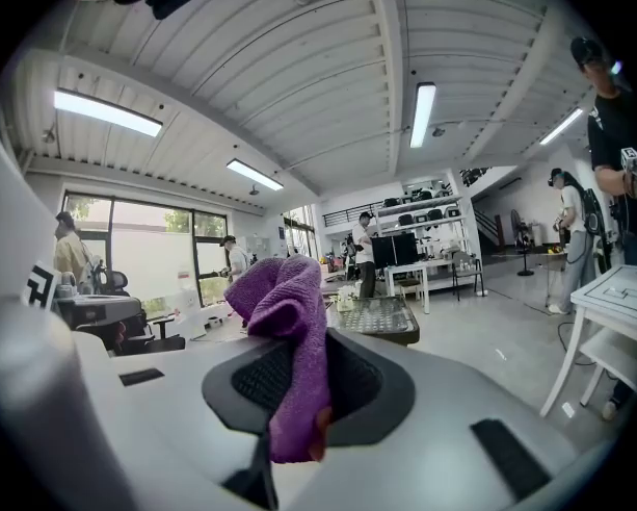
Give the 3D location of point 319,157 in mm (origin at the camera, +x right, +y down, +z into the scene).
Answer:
(27, -1874, 2723)

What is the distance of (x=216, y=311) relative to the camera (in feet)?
9.170

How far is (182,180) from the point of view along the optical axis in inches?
90.98

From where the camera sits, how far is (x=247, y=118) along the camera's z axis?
152.0cm

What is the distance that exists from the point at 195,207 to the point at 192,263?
131.6 cm

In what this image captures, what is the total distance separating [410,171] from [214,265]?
5.402 metres

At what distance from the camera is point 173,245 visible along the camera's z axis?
2.621 metres

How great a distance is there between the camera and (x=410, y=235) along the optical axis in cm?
234.6

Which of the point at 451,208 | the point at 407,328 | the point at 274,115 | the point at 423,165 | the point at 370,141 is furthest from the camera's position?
the point at 423,165

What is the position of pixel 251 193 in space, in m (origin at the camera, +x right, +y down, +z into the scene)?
(-1.312, -1.233, 2.838)

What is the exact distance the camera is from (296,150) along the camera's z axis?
2407 millimetres

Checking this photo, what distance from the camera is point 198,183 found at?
2.612 m

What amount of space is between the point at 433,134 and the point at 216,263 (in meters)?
5.077

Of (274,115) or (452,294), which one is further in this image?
(452,294)

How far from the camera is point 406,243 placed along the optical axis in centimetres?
236.9

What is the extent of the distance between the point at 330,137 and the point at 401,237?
199.8 centimetres

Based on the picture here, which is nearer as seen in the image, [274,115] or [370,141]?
[274,115]

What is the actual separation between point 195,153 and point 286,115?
153.7 cm

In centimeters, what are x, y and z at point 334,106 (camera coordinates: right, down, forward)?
(21.5, -193.4, 158.0)

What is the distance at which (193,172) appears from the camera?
2222 millimetres

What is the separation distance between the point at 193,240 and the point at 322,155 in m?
3.352

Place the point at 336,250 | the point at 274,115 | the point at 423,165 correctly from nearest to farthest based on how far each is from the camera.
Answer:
the point at 274,115
the point at 423,165
the point at 336,250

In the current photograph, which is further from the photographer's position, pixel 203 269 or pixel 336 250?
pixel 336 250
